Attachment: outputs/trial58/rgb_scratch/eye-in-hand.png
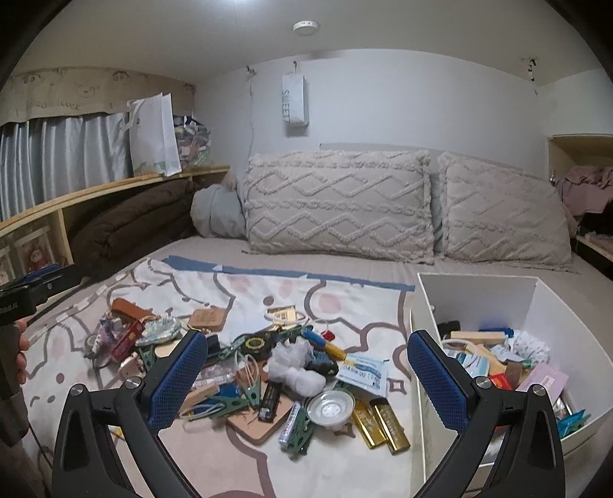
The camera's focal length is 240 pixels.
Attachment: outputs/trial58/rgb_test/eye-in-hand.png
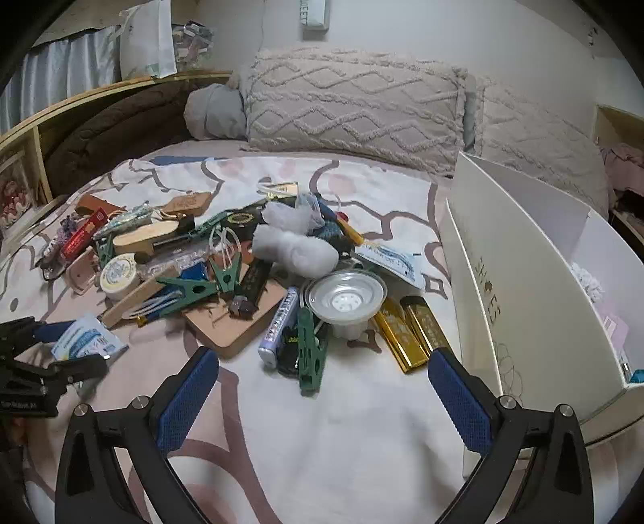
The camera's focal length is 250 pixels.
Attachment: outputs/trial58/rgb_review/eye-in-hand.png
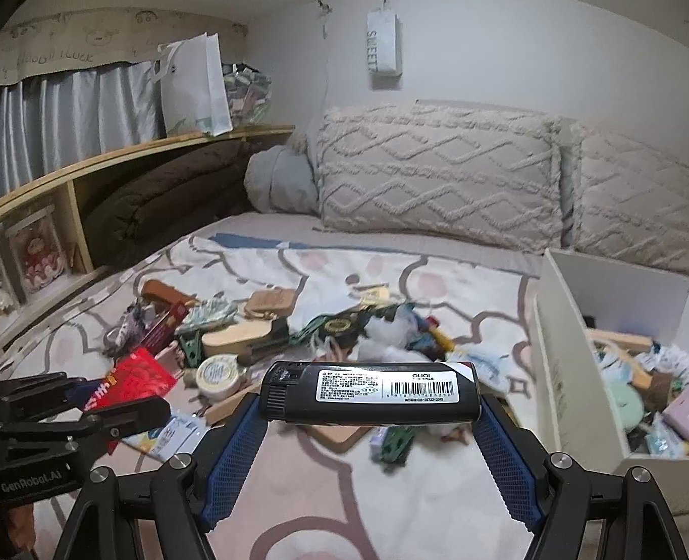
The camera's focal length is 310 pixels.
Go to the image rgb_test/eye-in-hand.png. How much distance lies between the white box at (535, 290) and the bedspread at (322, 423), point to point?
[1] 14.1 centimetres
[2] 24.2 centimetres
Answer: 1
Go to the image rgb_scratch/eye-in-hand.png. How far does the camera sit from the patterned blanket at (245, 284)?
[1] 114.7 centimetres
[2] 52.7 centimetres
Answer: 2
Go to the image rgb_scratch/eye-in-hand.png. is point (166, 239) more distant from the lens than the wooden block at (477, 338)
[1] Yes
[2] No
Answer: 1
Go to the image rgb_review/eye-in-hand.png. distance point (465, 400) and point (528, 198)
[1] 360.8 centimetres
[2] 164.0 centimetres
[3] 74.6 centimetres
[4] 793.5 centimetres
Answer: 3
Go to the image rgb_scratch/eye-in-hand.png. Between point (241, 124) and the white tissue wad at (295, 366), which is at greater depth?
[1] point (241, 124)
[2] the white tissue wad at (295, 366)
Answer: 1
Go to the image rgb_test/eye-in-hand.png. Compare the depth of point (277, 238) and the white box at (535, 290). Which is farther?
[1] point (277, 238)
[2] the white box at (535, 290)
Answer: 1
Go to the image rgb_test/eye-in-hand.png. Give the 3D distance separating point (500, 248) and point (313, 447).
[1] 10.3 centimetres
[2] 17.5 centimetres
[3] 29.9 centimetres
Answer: 2
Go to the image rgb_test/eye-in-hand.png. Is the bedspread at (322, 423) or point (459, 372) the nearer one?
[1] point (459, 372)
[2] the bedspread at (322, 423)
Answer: 1
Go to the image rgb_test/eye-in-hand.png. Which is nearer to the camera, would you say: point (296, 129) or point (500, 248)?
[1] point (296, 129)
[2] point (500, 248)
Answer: 2
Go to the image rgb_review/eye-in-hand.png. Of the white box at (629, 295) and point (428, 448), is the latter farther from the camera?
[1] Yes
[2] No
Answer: 2
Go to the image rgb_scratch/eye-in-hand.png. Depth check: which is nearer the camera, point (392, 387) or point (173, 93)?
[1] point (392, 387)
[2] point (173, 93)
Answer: 1
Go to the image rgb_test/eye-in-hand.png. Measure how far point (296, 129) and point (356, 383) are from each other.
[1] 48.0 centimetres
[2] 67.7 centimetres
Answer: 2
